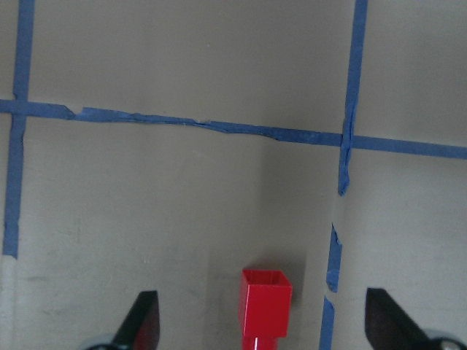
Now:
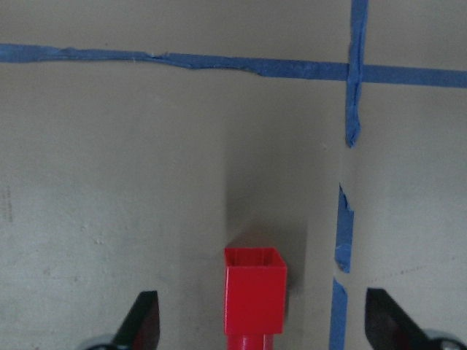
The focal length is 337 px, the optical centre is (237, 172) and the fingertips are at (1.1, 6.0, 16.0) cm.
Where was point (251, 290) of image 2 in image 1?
[265, 303]
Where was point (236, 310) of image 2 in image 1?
[253, 318]
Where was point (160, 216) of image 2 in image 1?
[194, 243]
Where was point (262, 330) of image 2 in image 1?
[271, 334]
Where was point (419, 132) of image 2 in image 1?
[393, 186]
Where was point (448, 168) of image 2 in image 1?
[414, 214]
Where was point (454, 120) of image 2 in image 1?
[420, 179]
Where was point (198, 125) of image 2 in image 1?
[228, 175]
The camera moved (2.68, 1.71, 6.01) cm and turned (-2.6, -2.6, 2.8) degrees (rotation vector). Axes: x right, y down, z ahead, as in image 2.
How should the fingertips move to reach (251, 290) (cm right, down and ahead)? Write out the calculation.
Match in image 1: (265, 303)
Lens distortion: small
With the camera's turn undone = (265, 303) rotated by (2.6, 2.6, -2.8) degrees = (286, 284)
Parallax in x = 286 - 251 = 35 px
Pixels from centre = 286 - 237 = 49 px
Depth = (focal length × move right - pixels from centre × move ahead) / parallax = (337 × 2.68 - 49 × 6.01) / 35 = (903.16 - 294.49) / 35 = 608.67 / 35 = 17.4 cm
Right of the camera = (x - centre x) × depth / focal length = (251 - 237) × 17.4 / 337 = 0.7 cm
Down from the camera = (y - centre y) × depth / focal length = (290 - 172) × 17.4 / 337 = 6.1 cm
From the fingertips = (right, down, depth) - fingertips = (0.7, 6.1, 17.4) - (1.1, 6.0, 16.0) = (-0.4, 0.1, 1.4) cm
Between the fingers? maybe
